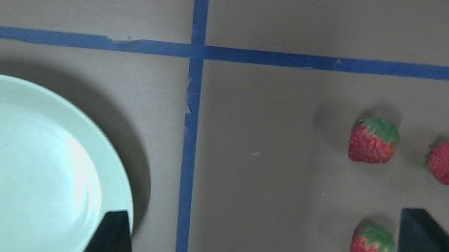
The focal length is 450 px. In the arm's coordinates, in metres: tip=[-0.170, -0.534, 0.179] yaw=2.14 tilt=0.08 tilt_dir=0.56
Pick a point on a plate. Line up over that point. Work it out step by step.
Plate: at (19, 176)
Going straight down, the gripper lands at: (252, 99)
Offset right in the image ≈ -0.176 m
Offset up in the image ≈ -0.057 m
Image right, in the arm's axes = (cos(yaw), sin(yaw)) = (cos(2.14), sin(2.14)) = (-0.539, 0.842)
Image up, in the arm's axes = (-sin(yaw), cos(yaw)) = (-0.842, -0.539)
Move = offset right * image right + offset up * image up = -0.176 * (-0.539, 0.842) + (-0.057) * (-0.842, -0.539) = (0.143, -0.117) m
Goal = tip + move = (-0.170, -0.534) + (0.143, -0.117) = (-0.027, -0.651) m
Length of the move = sqrt(0.143^2 + (-0.117)^2) = 0.185 m
Already lined up (within 0.02 m)? 0.185 >= 0.02, so no
